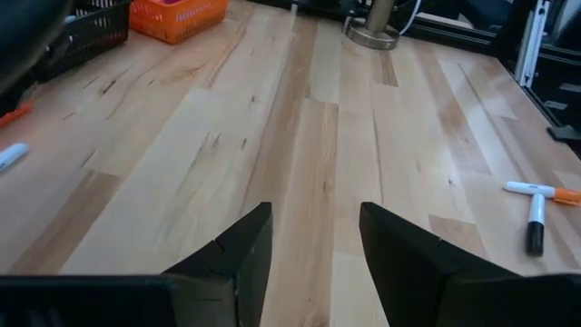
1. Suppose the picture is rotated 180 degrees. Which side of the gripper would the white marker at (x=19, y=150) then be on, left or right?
Right.
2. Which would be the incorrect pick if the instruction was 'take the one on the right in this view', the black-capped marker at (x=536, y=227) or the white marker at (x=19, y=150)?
The white marker.
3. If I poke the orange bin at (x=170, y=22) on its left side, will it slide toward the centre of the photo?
Yes.
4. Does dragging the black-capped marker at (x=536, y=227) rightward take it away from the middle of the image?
Yes.
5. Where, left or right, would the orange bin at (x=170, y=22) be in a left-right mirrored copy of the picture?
Right.
